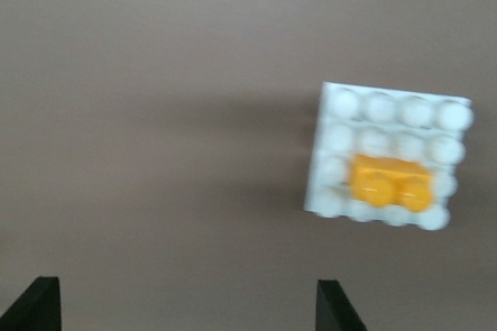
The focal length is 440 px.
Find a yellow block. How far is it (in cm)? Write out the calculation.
Location: (383, 181)
Opposite edges: (350, 178), (430, 188)
Apparent span = √((430 - 350)² + (188 - 178)²) = 81 px
True span ≈ 6.4 cm
Depth = focal length · true span / apparent span = 440 · 6.4 / 81 = 34.8 cm
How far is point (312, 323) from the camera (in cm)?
46.8
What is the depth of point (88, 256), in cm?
47.2
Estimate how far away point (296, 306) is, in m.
0.464
